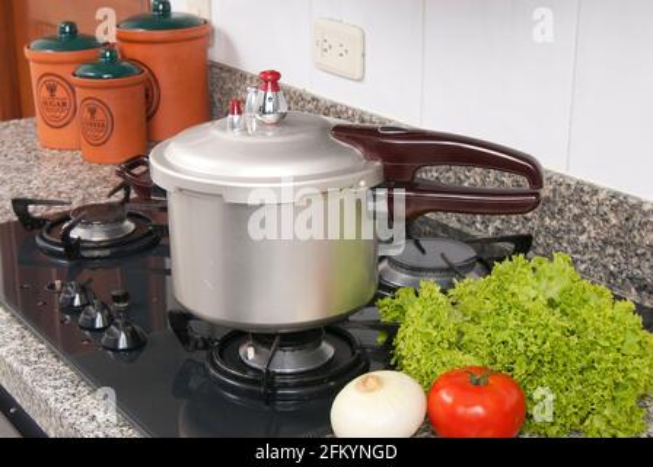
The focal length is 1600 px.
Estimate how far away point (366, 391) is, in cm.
147.8
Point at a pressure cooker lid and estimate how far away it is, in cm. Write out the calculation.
Location: (261, 159)
Opposite edges: (150, 159), (378, 162)
Size in pixels = sqrt((378 - 150)**2 + (162 - 159)**2) = 228 px
True size ~ 21.7 cm
Depth = focal length * true size / size in pixels = 1600 * 21.7 / 228 = 152.3 cm
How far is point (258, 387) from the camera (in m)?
1.58
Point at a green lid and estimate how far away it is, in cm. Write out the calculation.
Location: (66, 40)
Opposite edges: (29, 44), (95, 38)
Size in pixels = sqrt((95 - 29)**2 + (44 - 38)**2) = 66 px
True size ~ 9.7 cm
Depth = focal length * true size / size in pixels = 1600 * 9.7 / 66 = 235.2 cm
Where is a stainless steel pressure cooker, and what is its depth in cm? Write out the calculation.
Location: (270, 191)
Opposite edges: (171, 244), (532, 159)
Size in pixels = sqrt((532 - 171)**2 + (244 - 159)**2) = 371 px
True size ~ 35.7 cm
Depth = focal length * true size / size in pixels = 1600 * 35.7 / 371 = 154.0 cm
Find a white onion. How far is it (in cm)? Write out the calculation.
Location: (379, 406)
Opposite edges: (331, 415), (424, 399)
Size in pixels = sqrt((424 - 331)**2 + (415 - 399)**2) = 94 px
True size ~ 8.7 cm
Depth = focal length * true size / size in pixels = 1600 * 8.7 / 94 = 148.1 cm
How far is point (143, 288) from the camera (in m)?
1.87
